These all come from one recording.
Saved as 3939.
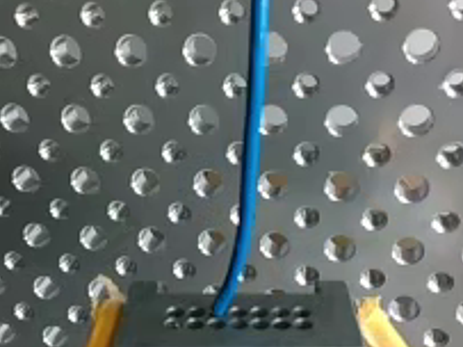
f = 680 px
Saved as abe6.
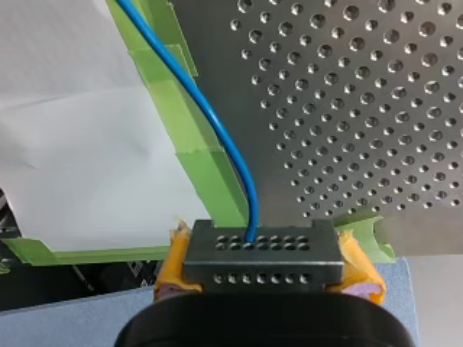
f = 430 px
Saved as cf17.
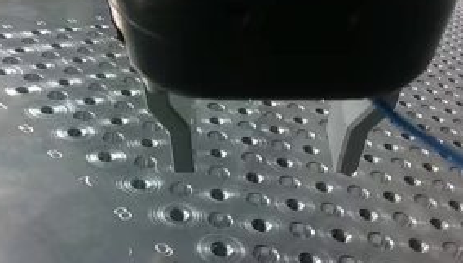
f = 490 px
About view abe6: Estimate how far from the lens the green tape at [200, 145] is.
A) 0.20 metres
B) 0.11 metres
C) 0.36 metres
C
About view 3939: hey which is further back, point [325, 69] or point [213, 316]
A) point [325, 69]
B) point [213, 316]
A
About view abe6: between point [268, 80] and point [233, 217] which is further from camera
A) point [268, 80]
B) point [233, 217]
B
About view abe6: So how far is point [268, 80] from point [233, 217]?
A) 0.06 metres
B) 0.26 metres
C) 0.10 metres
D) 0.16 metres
D
